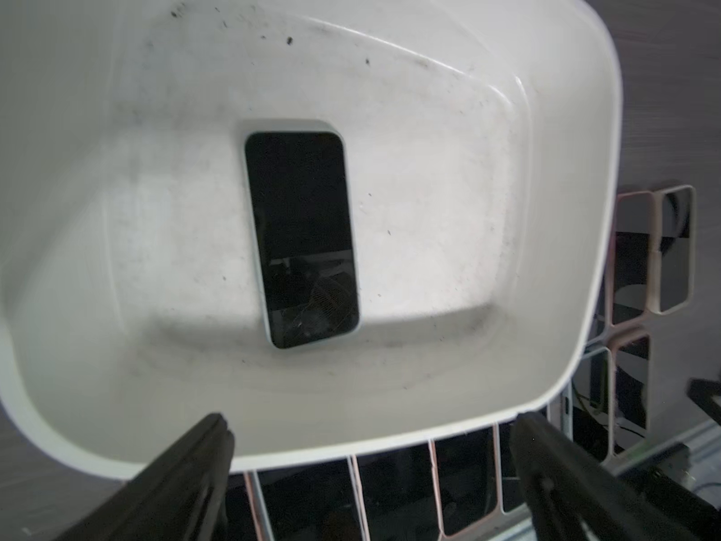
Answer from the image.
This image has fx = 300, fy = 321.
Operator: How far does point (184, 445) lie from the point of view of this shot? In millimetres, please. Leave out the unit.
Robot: 83
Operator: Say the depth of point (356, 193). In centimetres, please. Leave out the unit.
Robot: 23.3
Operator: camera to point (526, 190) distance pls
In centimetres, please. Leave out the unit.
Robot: 28.8
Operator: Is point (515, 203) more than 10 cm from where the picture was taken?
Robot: Yes
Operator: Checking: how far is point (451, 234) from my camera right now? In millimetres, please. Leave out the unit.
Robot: 269
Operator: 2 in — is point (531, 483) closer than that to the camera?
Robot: No
